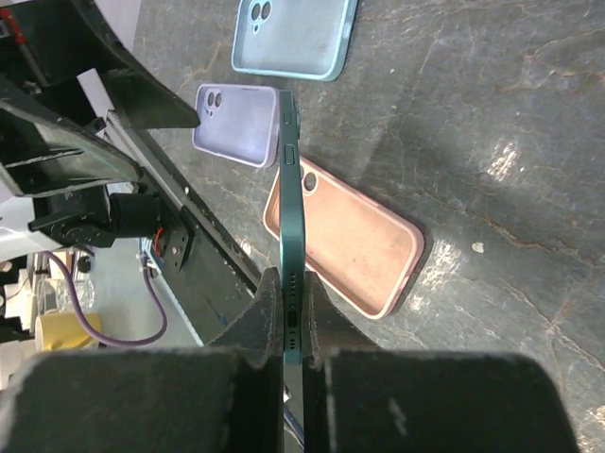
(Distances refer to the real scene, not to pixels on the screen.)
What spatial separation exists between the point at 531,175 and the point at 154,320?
533 millimetres

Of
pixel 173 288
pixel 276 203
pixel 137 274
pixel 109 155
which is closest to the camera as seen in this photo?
pixel 109 155

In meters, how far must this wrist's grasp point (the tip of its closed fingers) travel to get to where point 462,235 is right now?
0.130

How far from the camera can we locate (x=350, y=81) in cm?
28.8

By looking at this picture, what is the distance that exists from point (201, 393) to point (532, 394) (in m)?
0.029

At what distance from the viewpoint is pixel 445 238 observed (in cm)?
23.6

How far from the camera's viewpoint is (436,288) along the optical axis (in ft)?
0.790

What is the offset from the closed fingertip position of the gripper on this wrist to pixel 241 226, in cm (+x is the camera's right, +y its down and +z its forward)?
(-6.1, -2.2, 24.9)

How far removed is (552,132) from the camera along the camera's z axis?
7.59 inches

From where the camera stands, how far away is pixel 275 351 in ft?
0.242

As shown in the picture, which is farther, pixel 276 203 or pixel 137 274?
pixel 137 274

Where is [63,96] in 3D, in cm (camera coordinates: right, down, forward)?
(-17.7, -9.8, 27.4)

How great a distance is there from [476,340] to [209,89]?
38.0cm

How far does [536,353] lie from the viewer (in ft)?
0.657

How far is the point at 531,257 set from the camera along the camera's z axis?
20.1 cm

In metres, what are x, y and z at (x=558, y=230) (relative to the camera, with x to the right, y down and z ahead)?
(0.135, 0.002, 0.192)

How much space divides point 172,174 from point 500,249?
16.98 inches

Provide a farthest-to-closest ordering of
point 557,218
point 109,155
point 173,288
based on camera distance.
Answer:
1. point 173,288
2. point 109,155
3. point 557,218

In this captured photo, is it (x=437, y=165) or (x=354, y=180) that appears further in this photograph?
(x=354, y=180)

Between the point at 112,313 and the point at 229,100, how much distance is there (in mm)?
517

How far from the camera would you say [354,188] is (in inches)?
11.31

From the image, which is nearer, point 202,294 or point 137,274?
point 202,294

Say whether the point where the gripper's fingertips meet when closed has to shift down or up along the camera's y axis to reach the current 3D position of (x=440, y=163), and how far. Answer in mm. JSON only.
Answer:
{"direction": "up", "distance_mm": 62}

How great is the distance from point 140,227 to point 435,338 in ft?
1.319

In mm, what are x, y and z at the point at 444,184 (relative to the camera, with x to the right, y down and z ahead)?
(92, -28, 236)

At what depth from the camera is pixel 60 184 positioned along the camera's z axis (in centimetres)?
23.9

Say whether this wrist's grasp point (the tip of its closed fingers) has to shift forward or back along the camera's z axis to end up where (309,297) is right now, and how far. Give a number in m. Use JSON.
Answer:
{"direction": "back", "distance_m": 0.040}
